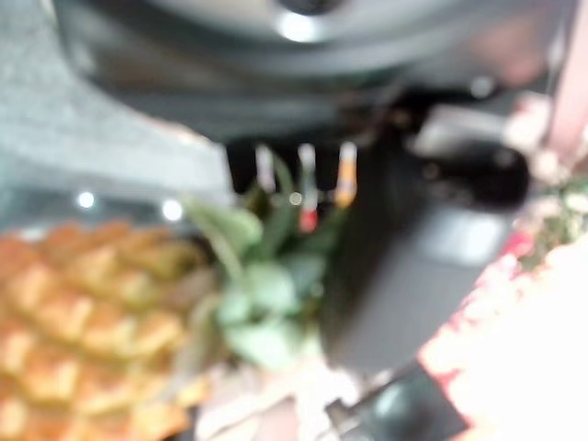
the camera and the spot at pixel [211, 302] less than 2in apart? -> nope
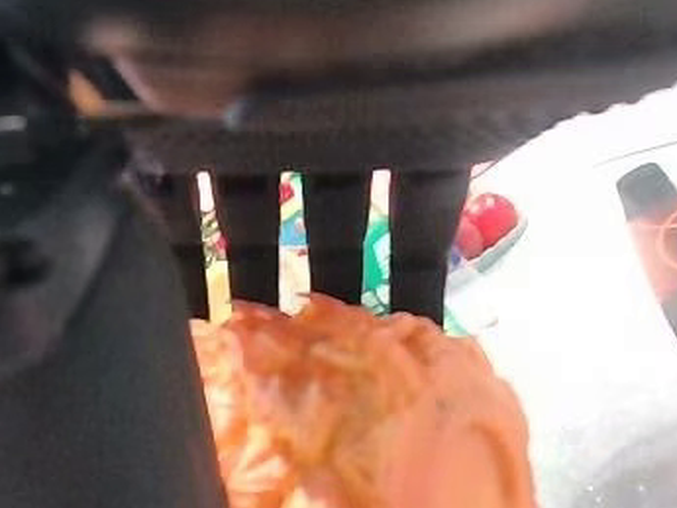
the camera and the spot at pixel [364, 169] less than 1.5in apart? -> nope
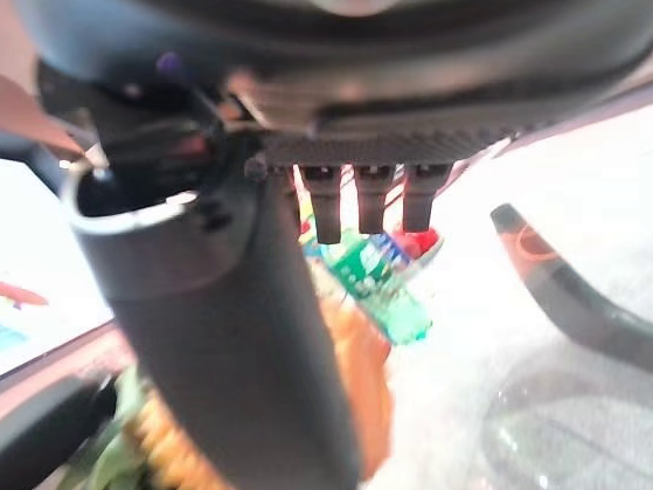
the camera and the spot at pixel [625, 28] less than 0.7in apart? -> nope
